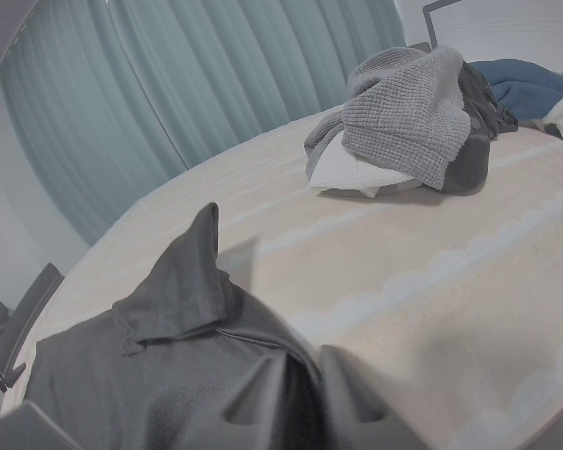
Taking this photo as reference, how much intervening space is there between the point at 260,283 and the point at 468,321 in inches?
4.65

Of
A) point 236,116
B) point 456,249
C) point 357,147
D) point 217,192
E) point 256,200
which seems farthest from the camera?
point 236,116

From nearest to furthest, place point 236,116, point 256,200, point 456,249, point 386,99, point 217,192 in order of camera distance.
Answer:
point 456,249
point 386,99
point 256,200
point 217,192
point 236,116

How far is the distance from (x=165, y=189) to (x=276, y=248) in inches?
34.18

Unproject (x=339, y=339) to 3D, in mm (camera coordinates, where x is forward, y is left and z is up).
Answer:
(79, -26, -52)

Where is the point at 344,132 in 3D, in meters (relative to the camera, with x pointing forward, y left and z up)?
(0.145, -0.048, 0.073)

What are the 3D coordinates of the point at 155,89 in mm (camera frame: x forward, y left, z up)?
(1068, 839, 907)

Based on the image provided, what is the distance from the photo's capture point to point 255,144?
711 mm

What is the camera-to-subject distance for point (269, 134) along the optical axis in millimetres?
803

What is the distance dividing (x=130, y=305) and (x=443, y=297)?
0.216m

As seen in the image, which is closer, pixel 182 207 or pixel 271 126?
pixel 182 207

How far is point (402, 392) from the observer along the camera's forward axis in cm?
5.1

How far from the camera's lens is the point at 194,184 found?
1.792 ft

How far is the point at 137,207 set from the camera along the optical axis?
860mm

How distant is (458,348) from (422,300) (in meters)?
0.028

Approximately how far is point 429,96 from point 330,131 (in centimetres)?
13.0

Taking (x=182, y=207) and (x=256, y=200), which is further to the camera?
(x=182, y=207)

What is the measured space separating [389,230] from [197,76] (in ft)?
4.771

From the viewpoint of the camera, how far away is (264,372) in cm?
6.4

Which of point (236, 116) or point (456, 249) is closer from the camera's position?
point (456, 249)

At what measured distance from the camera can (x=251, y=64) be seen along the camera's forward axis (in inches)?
40.77

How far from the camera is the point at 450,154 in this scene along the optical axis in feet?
0.316

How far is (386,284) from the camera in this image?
0.302 ft
